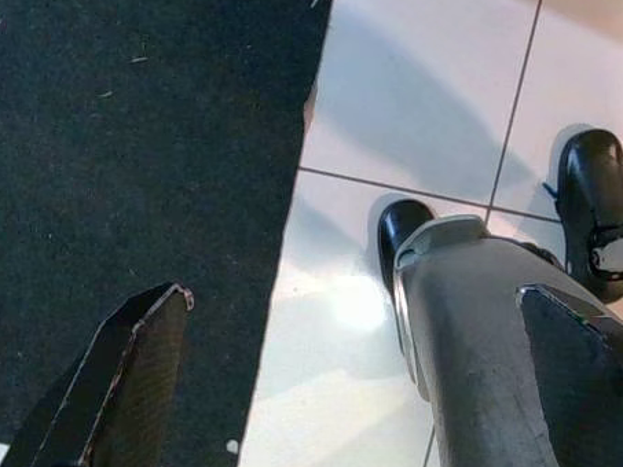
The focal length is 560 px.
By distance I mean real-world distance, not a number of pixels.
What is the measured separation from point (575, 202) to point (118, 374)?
59.4 centimetres

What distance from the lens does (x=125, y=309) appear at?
0.097 metres

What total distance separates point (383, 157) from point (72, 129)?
0.342 meters

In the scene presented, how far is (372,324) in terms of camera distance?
0.624 m

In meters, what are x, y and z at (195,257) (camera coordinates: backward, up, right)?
(-0.617, -0.026, -0.129)

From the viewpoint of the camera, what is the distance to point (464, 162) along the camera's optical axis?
23.87 inches

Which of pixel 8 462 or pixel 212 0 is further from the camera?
pixel 212 0

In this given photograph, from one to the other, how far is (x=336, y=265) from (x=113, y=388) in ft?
1.789

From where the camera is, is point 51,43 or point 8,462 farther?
point 51,43

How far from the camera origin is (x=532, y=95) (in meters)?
0.597

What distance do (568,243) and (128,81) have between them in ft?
1.679

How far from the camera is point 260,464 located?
2.121ft

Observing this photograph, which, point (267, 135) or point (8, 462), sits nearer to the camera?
point (8, 462)

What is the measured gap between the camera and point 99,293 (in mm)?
624

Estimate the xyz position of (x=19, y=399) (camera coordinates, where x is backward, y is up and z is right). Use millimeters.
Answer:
(-642, -192, -338)

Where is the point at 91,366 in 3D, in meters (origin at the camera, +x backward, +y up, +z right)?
(-0.080, -0.019, -0.032)

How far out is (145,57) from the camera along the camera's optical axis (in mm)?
597

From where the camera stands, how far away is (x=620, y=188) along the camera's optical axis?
1.867ft

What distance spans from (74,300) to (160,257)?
0.110 meters

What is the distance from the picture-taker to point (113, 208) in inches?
24.18

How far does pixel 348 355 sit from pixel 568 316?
552 mm
